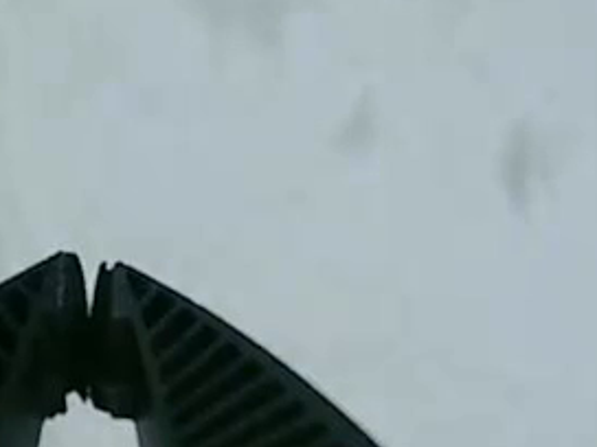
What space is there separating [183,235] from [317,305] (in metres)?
0.02

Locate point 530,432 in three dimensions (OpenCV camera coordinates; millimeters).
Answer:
(35, 32, 169)

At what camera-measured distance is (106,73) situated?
0.458ft

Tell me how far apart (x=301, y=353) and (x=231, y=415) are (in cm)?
5.0

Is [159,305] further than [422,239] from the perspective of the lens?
No

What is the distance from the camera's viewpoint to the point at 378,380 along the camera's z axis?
0.16 m

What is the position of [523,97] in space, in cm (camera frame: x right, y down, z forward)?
(3.7, -2.1, 17.4)

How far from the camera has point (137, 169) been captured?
5.54 inches

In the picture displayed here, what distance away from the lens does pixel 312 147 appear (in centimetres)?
15.5

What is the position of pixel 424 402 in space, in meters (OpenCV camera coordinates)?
(0.019, 0.027, 0.160)

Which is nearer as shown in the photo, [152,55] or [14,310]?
[14,310]

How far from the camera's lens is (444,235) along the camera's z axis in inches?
6.48

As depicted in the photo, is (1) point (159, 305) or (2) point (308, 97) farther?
(2) point (308, 97)

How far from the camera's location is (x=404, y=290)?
16.0cm

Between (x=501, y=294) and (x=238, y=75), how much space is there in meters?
0.06

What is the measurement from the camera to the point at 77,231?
13.6 centimetres

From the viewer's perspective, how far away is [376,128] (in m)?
0.16

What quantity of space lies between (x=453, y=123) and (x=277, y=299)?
1.68 inches

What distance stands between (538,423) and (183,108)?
0.249 ft

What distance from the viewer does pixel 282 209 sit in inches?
5.95
